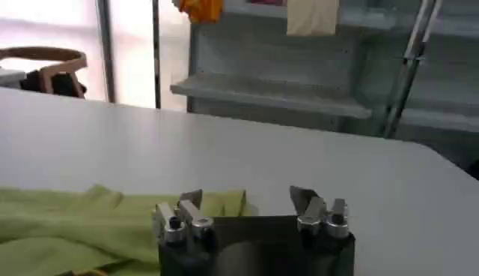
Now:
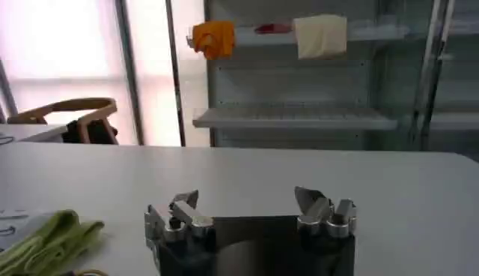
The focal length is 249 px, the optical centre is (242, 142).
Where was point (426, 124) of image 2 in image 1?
[397, 117]
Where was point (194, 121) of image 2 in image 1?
[171, 86]
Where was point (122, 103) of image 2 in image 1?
[93, 59]
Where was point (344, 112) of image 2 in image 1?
[323, 96]
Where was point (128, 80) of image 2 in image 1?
[102, 34]
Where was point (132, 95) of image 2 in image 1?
[105, 52]
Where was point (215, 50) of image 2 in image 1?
[201, 12]
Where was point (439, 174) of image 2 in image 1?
[404, 161]
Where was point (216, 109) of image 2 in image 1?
[196, 78]
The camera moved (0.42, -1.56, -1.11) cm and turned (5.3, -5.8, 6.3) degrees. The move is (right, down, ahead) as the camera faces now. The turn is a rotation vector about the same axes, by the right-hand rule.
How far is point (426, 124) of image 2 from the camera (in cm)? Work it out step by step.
In image 1: (397, 117)
Lens distortion: small
With the camera's turn undone = (397, 117) rotated by (-5.3, 5.8, -6.3) degrees = (430, 120)
Disparity in x = 430 − 426 = 4 px, too small to triangulate
Estimated depth ≈ 93.3 cm
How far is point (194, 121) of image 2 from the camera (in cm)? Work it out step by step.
In image 1: (171, 86)
Lens distortion: small
With the camera's turn undone = (171, 86) rotated by (-5.3, 5.8, -6.3) degrees = (194, 117)
Disparity in y = 117 − 121 = -4 px, too small to triangulate
Estimated depth ≈ 120.5 cm
